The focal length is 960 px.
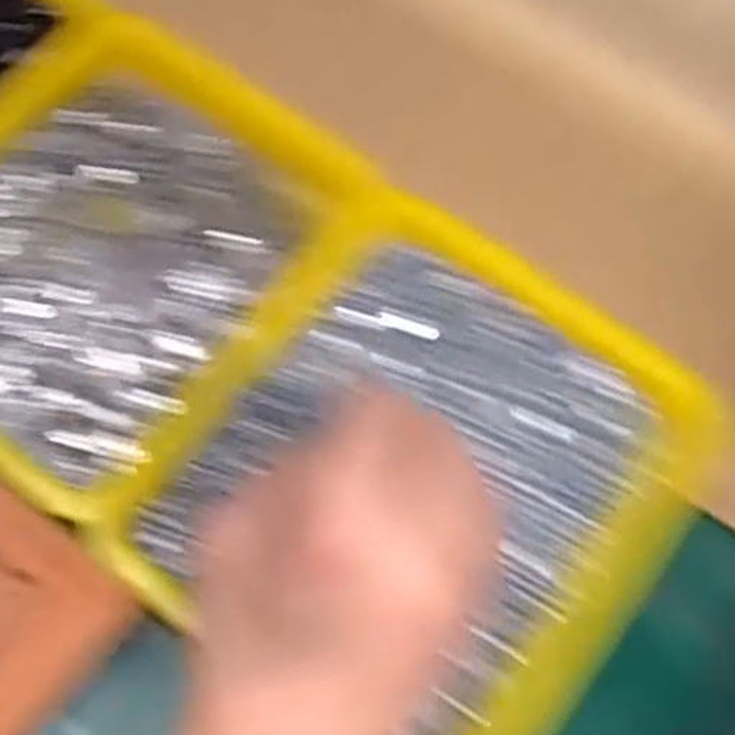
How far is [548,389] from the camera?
427 millimetres

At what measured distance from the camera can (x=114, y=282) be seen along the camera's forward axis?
427 mm

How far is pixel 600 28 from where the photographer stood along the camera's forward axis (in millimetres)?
717

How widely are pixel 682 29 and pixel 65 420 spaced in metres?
0.546

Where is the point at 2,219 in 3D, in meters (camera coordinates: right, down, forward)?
(-0.171, -0.070, 0.428)

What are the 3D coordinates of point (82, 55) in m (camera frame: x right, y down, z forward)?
(-0.139, -0.153, 0.452)

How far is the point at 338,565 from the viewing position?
0.912 ft

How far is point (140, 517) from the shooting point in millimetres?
366

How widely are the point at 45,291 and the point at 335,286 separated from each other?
13.3 cm

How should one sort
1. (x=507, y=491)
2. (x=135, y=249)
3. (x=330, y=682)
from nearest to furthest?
1. (x=330, y=682)
2. (x=507, y=491)
3. (x=135, y=249)

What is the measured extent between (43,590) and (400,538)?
0.147m

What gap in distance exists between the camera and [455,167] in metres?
0.679

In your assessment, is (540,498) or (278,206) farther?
(278,206)

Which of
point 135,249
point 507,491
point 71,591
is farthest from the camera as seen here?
point 135,249

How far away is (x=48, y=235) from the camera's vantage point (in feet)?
1.415

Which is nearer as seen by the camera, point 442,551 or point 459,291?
point 442,551

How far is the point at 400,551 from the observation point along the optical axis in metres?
0.294

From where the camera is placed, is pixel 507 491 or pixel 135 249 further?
pixel 135 249

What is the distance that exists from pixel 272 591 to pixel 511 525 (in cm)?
13.7

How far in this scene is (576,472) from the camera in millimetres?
412

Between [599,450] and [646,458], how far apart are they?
19mm

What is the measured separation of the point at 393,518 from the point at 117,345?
17.6cm

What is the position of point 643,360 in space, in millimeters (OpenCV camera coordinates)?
(116, -3, 435)
